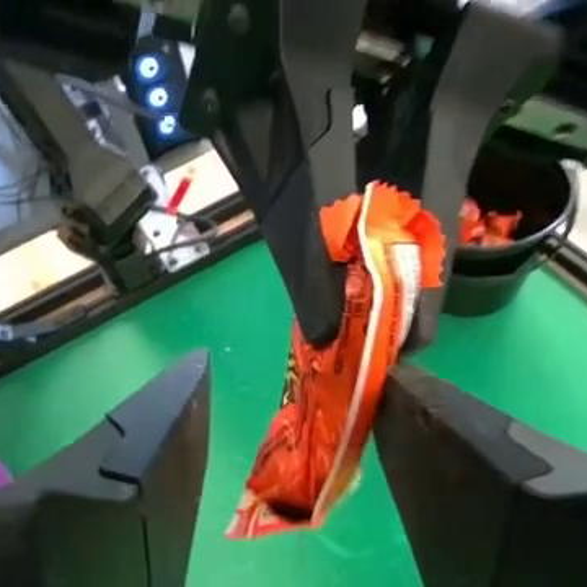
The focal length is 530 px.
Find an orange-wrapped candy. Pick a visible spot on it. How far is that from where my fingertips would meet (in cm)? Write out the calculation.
Where the fingertips would meet: pixel (304, 380), depth ≈ 10.9 cm
Orange-wrapped candy: pixel (383, 237), depth ≈ 10.0 cm
Forward = object depth − fingertip depth = 10.0 − 10.9 = -0.9 cm
Right of the fingertips ≈ 1.4 cm
Down from the fingertips ≈ -2.9 cm
Distance = √(forward² + right² + down²) = √((-0.9)² + 1.4² + (-2.9)²) = 3.3 cm
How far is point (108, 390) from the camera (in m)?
0.529
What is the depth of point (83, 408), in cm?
52.3
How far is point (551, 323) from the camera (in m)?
0.477
